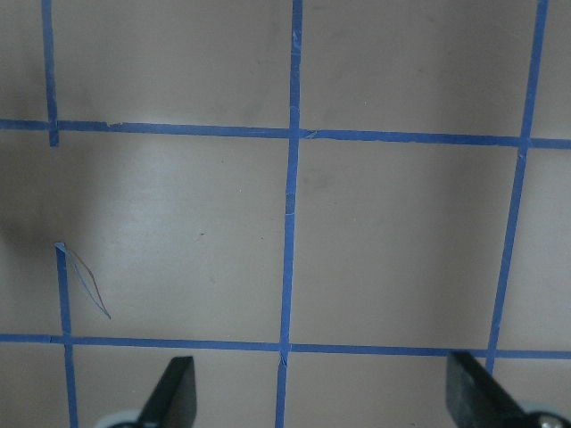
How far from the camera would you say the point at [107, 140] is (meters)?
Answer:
0.427 meters
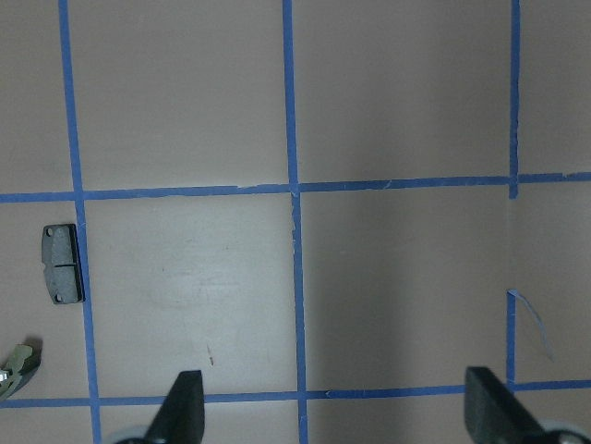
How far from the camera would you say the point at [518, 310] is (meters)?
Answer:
0.490 meters
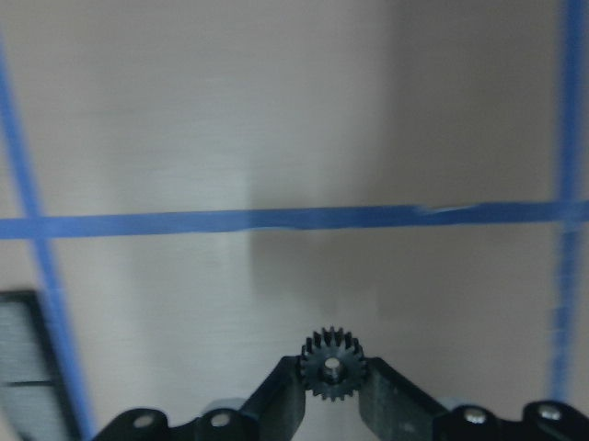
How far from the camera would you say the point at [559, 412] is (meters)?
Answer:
0.097 meters
